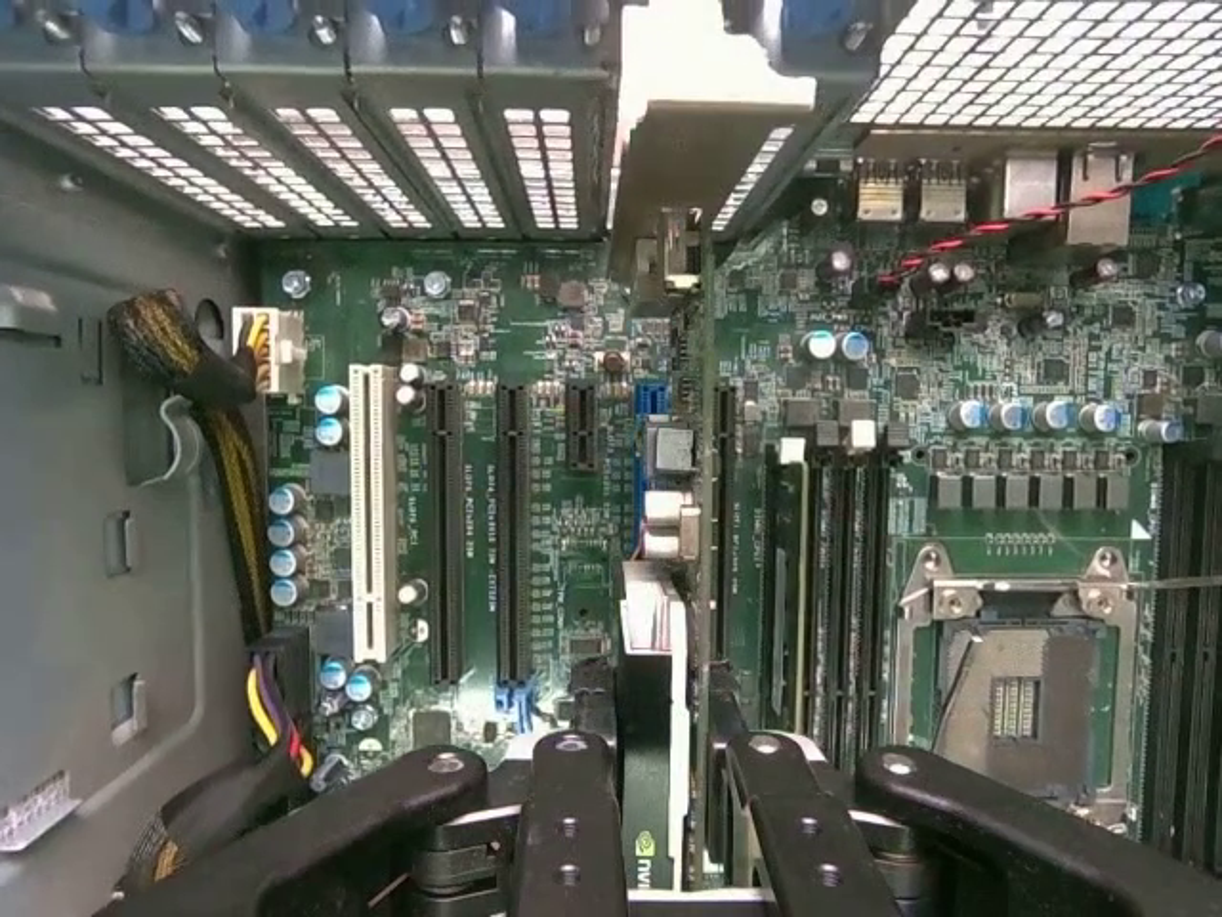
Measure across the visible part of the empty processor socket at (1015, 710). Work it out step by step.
True size ≈ 4.8 cm
Edge pixels: (942, 708), (1091, 713)
Apparent size = √((1091 - 942)² + (713 - 708)²) = 149 px
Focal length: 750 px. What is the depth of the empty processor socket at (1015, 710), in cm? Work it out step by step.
Depth = focal length × true size / apparent size = 750 × 4.8 / 149 = 24.2 cm
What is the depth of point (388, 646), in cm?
21.9
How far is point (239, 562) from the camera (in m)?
0.218
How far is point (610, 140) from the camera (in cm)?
14.5
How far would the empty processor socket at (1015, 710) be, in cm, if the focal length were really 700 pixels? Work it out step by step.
Depth = focal length × true size / apparent size = 700 × 4.8 / 149 = 22.6 cm
